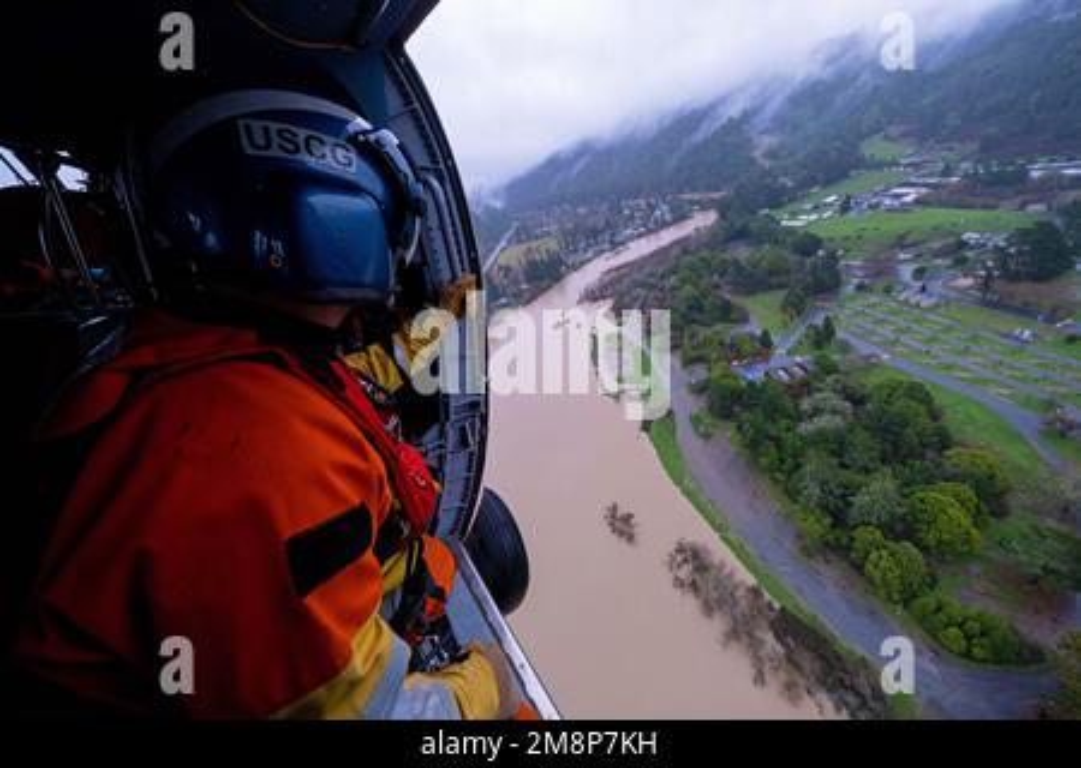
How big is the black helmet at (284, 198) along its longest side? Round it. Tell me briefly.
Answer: Roughly 11 in at its longest.
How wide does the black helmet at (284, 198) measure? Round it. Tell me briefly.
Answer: My estimate is 8 in.
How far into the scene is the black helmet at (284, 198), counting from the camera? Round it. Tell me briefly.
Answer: It's about 30 in away.
